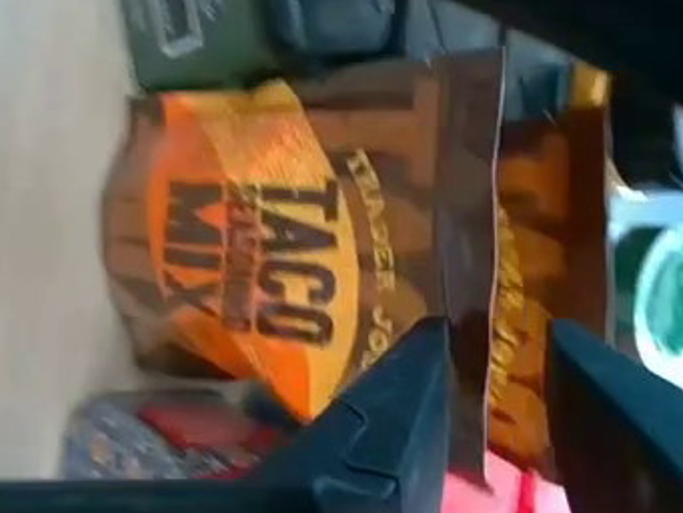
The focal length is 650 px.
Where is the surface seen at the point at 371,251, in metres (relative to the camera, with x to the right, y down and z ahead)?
(0.006, -0.001, 0.112)

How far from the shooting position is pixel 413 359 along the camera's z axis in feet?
0.284

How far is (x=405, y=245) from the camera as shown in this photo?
10.8 cm

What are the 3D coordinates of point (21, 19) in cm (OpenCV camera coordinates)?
(-8.1, -6.1, 17.7)

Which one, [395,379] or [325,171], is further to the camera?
[325,171]

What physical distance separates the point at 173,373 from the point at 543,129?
0.135 m

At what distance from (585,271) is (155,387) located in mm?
137

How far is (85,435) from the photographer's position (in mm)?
183

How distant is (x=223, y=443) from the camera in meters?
0.161

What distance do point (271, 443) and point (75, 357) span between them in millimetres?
64

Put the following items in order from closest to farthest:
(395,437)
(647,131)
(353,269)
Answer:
(395,437), (353,269), (647,131)

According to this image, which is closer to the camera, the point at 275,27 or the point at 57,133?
the point at 275,27

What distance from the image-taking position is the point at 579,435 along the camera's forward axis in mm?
83

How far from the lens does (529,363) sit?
0.122m

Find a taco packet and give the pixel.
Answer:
(267, 251)

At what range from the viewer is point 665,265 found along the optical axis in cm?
16.8

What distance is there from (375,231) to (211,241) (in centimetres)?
4.5

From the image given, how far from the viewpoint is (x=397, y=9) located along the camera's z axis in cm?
14.0
